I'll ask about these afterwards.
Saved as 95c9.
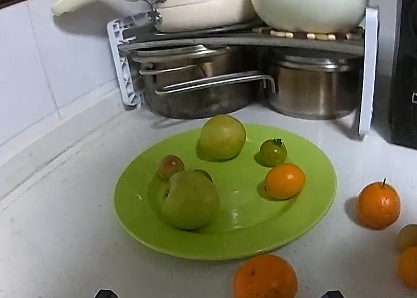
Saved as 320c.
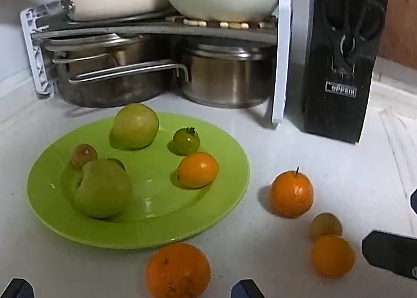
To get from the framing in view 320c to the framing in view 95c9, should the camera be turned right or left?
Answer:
left
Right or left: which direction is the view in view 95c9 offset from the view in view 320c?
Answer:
left
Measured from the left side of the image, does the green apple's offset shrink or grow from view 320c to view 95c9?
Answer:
grow
